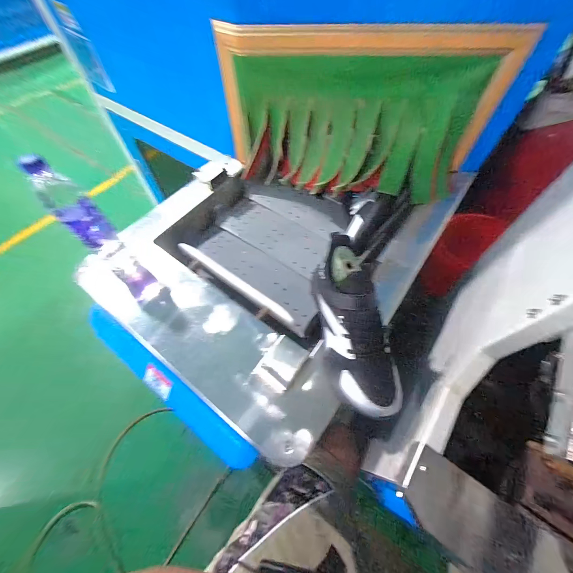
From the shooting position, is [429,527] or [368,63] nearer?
[429,527]

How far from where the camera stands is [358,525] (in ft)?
1.54

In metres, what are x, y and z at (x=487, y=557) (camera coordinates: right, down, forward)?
(0.305, 0.411, 0.397)

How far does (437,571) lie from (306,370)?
374 millimetres

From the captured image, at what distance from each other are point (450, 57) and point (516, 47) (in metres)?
0.10

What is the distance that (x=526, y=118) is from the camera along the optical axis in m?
0.95

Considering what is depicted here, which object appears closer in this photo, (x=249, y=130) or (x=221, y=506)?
(x=249, y=130)

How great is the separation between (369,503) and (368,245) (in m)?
0.50

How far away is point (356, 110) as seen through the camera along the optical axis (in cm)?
57.1

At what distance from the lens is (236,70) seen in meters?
0.55

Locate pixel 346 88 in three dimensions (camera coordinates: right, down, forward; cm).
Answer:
(12.7, -41.6, 55.3)

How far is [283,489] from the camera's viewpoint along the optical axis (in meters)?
0.49

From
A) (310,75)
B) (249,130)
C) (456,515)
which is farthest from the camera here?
(249,130)

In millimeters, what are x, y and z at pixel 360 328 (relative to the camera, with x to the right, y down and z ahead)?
(114, 65, 400)

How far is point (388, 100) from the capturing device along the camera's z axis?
54.5cm

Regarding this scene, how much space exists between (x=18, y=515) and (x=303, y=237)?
4.924ft

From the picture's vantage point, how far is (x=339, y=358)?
0.42m

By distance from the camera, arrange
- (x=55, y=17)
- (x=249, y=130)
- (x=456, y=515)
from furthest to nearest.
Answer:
(x=55, y=17) > (x=249, y=130) > (x=456, y=515)

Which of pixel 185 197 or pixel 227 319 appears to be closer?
pixel 227 319

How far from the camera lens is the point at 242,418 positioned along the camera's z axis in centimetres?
42.5

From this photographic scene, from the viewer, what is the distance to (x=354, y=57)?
514mm

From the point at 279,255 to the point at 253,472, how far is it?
0.89 m

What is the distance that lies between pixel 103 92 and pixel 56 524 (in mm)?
1500
